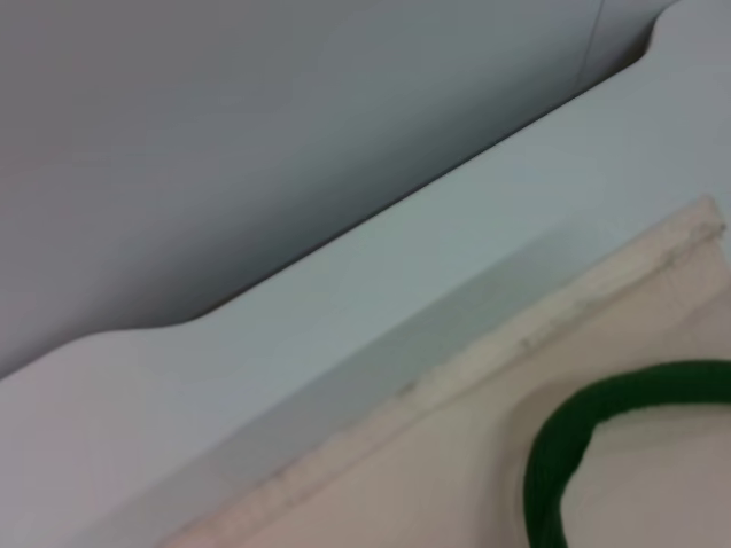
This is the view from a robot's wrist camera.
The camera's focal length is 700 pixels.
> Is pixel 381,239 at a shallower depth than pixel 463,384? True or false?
False
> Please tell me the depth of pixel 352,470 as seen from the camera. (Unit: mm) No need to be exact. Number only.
231
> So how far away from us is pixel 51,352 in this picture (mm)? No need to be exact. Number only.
316
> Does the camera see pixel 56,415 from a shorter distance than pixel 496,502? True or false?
False
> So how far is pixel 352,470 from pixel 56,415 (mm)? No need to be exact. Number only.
144
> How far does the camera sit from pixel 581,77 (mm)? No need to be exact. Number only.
439
